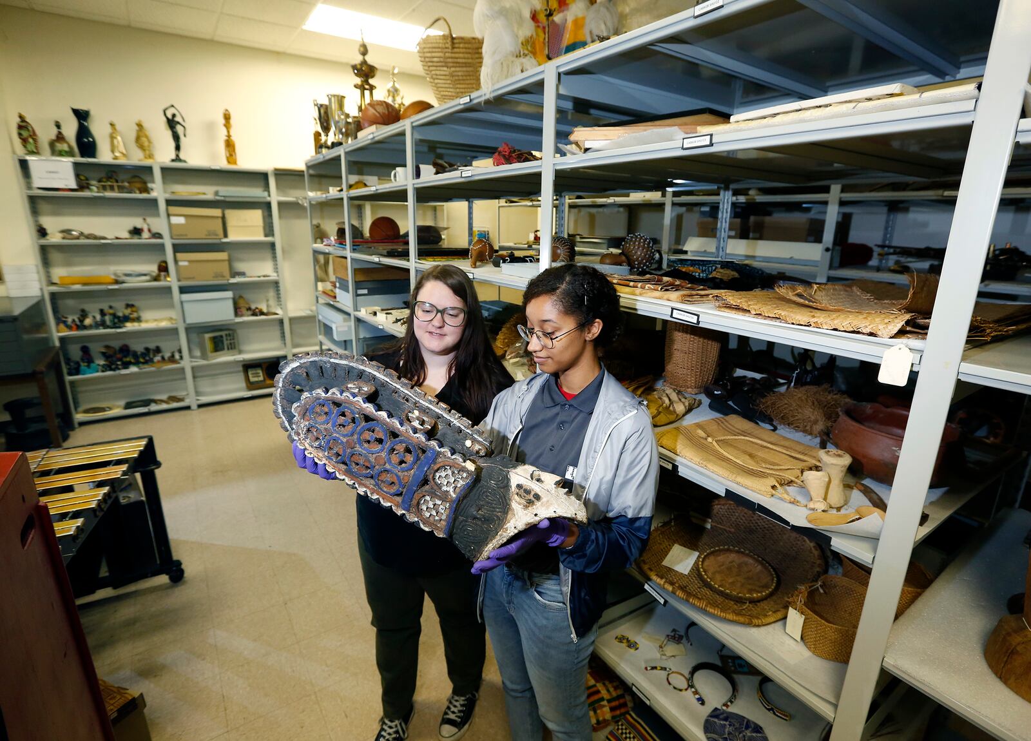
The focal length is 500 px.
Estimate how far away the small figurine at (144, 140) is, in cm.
432.0
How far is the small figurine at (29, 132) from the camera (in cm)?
384.2
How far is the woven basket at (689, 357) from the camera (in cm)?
168.2
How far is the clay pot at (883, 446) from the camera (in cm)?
117.4
